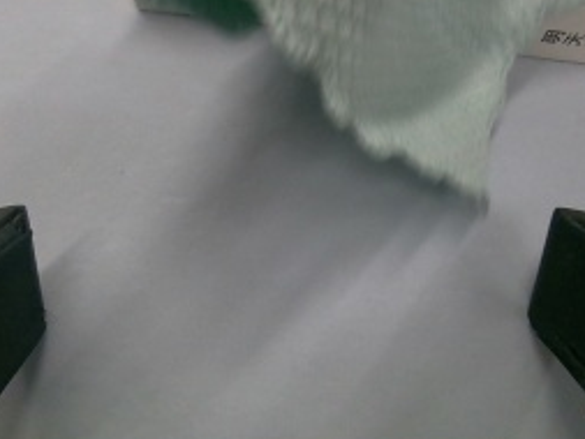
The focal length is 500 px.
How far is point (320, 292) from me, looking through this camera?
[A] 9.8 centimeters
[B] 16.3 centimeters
A
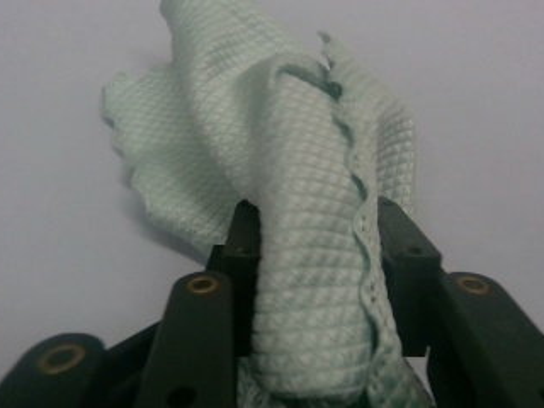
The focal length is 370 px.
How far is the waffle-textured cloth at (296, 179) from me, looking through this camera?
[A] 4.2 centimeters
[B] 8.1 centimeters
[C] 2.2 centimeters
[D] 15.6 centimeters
B
